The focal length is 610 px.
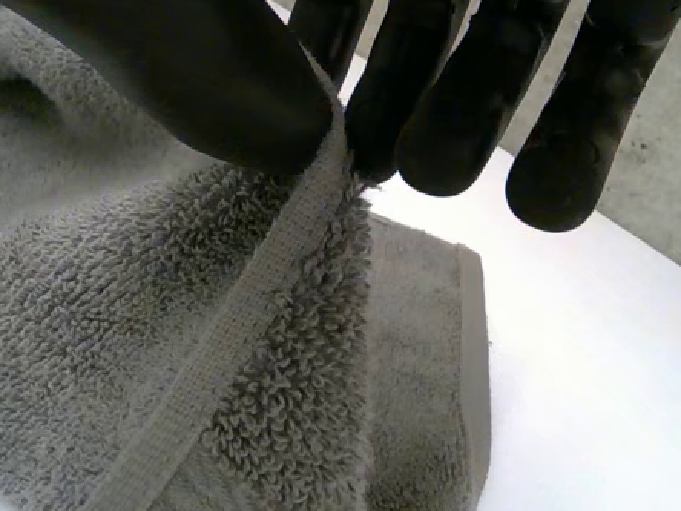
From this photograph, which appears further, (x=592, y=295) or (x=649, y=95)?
(x=649, y=95)

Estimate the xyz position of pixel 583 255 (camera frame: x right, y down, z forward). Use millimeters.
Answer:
(205, 0, 503)

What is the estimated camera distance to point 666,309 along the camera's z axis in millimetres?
481

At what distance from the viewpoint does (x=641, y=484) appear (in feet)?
0.991

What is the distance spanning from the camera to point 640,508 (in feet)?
0.943

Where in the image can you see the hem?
(220, 373)

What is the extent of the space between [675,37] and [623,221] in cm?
17.8

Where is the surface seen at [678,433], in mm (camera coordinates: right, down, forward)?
(198, 104, 349)

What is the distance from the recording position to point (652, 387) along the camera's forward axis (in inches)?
14.94

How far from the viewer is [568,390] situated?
34.4 cm

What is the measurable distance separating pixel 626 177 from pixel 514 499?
42.0cm

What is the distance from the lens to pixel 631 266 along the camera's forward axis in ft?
1.719

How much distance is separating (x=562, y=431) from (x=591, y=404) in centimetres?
3.9

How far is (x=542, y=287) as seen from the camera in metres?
0.431

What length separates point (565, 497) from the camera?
10.90 inches

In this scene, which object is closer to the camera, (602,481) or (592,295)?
(602,481)
